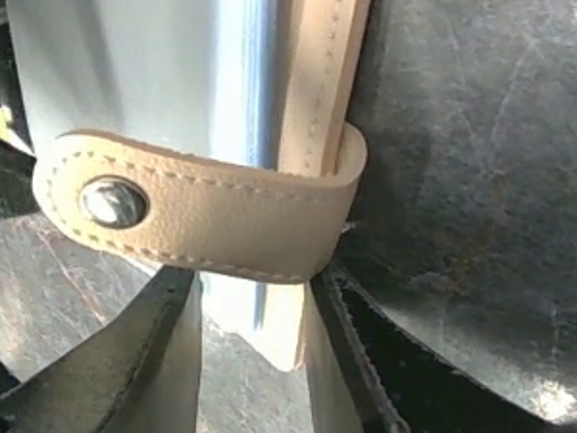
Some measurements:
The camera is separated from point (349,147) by 12.9 cm.
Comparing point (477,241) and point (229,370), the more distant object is point (229,370).
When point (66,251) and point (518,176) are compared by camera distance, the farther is point (66,251).
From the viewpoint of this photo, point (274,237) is 12.2 cm away.
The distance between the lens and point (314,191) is 11.9 cm.
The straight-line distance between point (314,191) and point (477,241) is 2.5 cm.
